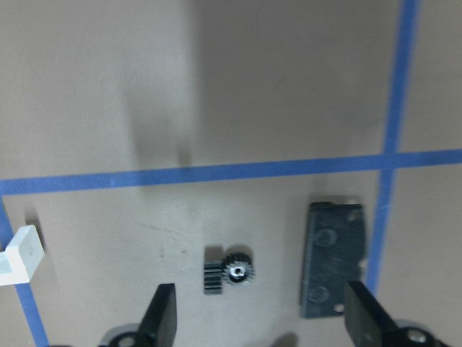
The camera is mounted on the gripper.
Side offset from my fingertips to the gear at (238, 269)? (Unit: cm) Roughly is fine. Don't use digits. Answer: One centimetre left.
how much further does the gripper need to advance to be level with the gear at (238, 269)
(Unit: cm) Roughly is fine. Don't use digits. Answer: Seven centimetres.
